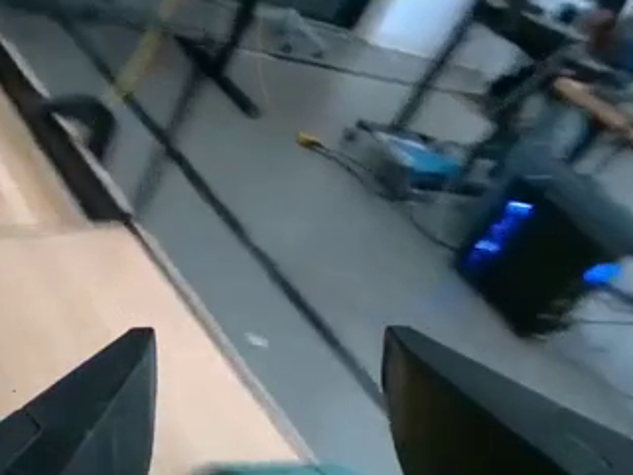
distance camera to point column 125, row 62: 3.07 metres.
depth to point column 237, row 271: 2.16 metres.
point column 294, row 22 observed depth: 4.76 metres.
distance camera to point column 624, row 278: 3.10 metres.
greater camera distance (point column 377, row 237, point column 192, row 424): Point column 377, row 237.
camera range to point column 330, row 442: 1.76 metres.
